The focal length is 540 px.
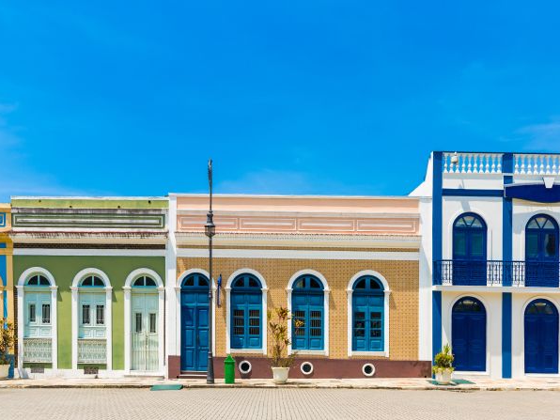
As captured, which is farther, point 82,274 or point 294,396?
point 82,274

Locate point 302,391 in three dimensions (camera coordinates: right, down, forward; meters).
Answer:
(0.65, 5.44, 16.30)

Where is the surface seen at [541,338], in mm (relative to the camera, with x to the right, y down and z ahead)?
(8825, 4354, 18843)

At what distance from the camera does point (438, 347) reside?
60.4 feet

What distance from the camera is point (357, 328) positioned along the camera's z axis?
18521 mm

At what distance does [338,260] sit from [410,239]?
8.19 ft

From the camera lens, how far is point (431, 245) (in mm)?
18632

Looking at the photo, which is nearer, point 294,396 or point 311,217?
point 294,396

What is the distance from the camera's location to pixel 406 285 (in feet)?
61.0

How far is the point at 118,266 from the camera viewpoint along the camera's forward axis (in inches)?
726

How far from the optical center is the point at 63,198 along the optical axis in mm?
18615

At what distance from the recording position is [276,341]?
59.1 ft

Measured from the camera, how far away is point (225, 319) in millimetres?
18284

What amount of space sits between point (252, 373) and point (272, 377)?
70 cm

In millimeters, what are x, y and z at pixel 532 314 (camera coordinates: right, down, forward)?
(8523, 3534, 18857)

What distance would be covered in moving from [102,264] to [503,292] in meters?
13.6

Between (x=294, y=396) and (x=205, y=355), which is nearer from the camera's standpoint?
(x=294, y=396)

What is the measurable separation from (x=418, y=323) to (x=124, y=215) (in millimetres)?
10653

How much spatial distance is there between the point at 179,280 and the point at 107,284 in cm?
253

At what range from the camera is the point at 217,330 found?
18268 mm

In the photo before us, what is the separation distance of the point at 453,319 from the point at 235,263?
7.62 m
